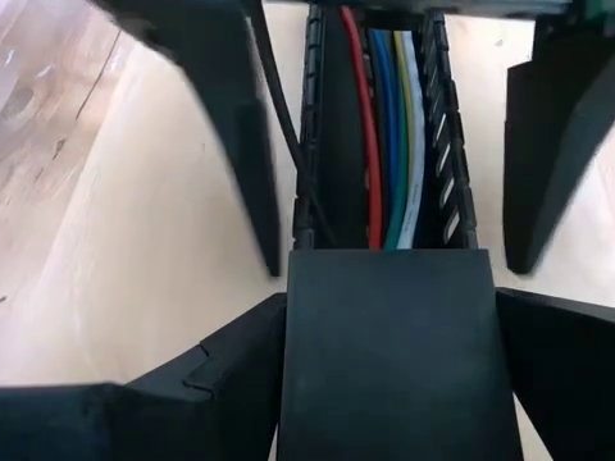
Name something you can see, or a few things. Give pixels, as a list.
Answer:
- cables [383,142]
- thin dark strip [286,124]

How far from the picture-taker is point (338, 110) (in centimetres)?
16.1

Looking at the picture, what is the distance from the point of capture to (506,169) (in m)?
0.137

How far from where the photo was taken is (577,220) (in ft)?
0.532

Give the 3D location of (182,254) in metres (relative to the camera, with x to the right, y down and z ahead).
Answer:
(-0.046, 0.009, 0.161)

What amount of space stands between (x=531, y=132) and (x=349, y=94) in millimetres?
70

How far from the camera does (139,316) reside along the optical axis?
0.491 feet

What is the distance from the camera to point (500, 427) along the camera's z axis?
3.23 inches

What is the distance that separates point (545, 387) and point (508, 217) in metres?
0.069

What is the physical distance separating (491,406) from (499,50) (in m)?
0.196

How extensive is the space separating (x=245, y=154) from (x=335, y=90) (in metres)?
0.069

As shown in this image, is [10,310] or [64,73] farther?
[64,73]

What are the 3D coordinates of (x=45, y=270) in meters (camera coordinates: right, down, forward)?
(-0.093, 0.014, 0.159)

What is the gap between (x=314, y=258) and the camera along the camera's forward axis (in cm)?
10.1

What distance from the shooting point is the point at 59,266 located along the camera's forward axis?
16.0cm

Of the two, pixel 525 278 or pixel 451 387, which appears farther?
pixel 525 278

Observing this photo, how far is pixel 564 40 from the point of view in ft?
0.366

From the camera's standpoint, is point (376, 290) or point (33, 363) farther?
point (33, 363)
